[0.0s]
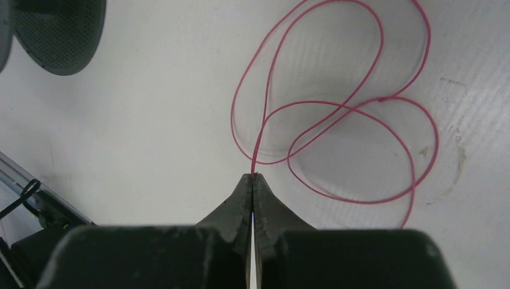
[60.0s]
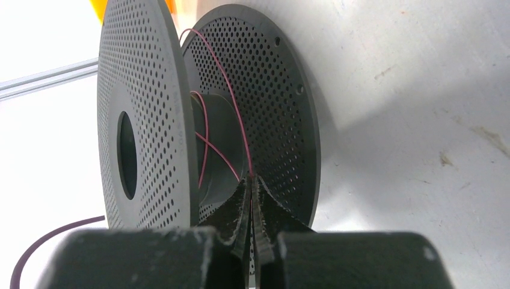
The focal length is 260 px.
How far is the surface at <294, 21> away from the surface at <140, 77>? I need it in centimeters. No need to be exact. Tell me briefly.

About 8 cm, straight-line.

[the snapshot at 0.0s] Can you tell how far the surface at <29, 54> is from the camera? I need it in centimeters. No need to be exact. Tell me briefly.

Depth: 30 cm.

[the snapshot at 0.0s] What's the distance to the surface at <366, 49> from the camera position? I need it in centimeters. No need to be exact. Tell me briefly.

Roughly 13 cm from the viewpoint.

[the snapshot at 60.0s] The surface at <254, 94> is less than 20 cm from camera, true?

Yes

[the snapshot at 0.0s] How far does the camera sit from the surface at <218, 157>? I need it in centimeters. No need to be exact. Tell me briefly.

20 cm.

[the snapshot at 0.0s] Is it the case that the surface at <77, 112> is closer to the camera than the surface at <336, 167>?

No

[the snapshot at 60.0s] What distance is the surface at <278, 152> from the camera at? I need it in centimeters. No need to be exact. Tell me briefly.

It's roughly 16 cm from the lens.

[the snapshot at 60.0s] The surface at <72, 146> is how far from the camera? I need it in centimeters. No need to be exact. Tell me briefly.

I'd estimate 65 cm.

